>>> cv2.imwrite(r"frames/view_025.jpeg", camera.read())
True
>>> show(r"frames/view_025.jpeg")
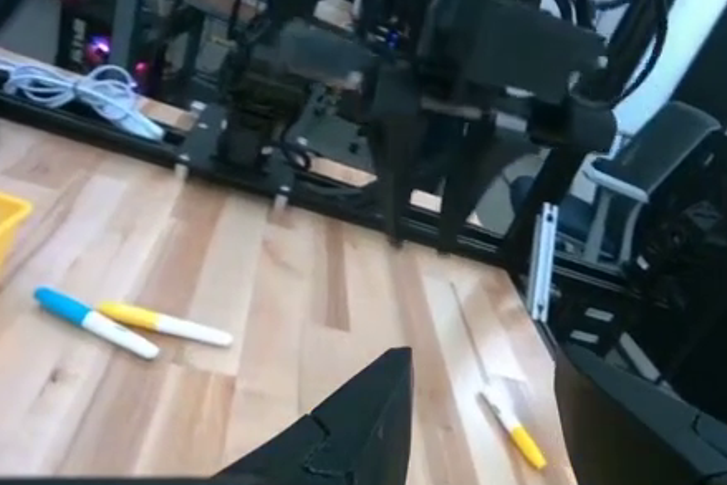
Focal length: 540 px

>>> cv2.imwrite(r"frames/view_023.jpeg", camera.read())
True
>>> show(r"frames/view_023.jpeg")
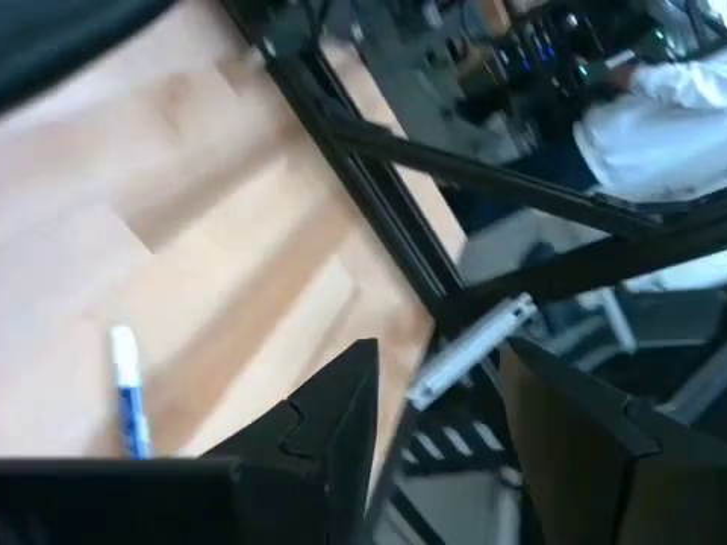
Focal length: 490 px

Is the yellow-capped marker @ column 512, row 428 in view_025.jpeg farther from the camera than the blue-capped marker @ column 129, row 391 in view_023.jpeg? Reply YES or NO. YES
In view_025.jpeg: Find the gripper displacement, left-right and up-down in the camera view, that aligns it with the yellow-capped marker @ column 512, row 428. 2 inches to the right, 8 inches down
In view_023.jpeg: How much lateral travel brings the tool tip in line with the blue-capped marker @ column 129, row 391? 6 inches to the left
